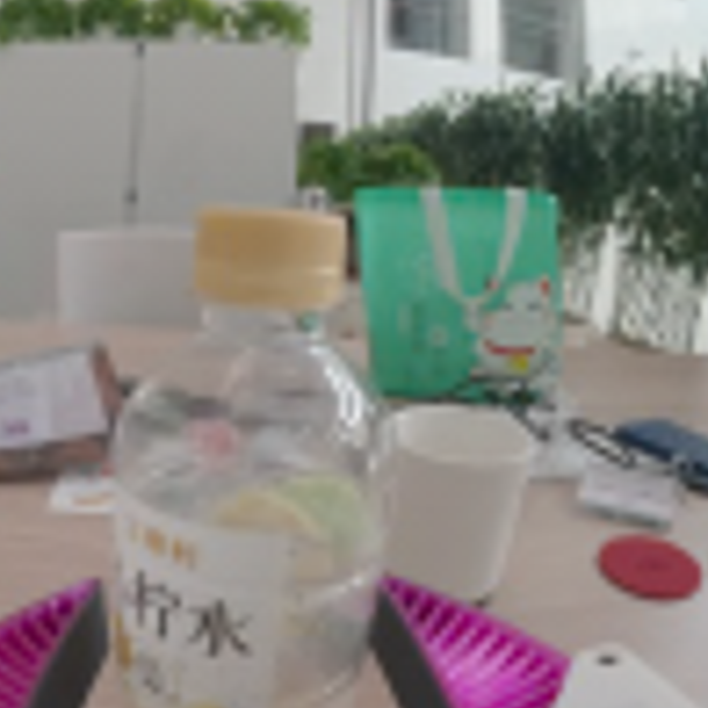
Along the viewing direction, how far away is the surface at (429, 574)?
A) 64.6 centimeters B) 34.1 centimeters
B
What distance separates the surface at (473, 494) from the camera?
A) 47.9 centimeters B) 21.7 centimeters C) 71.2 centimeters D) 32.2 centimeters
D
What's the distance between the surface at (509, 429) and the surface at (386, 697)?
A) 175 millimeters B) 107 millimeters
A
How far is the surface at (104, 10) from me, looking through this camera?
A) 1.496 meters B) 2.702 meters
B
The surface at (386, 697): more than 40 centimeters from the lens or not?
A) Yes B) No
B
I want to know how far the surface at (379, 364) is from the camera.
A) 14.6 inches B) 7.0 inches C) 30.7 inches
C
